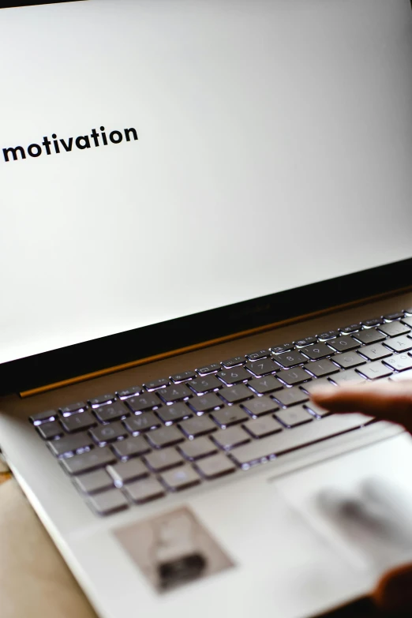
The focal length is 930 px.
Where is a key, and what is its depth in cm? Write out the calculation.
Location: (295, 438)
Edges: (234, 458), (369, 417)
Span in pixels = sqrt((369 - 234)^2 + (458 - 417)^2) = 141 px
True span: about 8.2 cm
Distance from the camera = focal length * true span / span in pixels = 930 * 8.2 / 141 = 54.1 cm
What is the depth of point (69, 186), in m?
0.598
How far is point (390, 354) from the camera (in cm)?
62.6
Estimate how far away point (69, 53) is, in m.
0.594
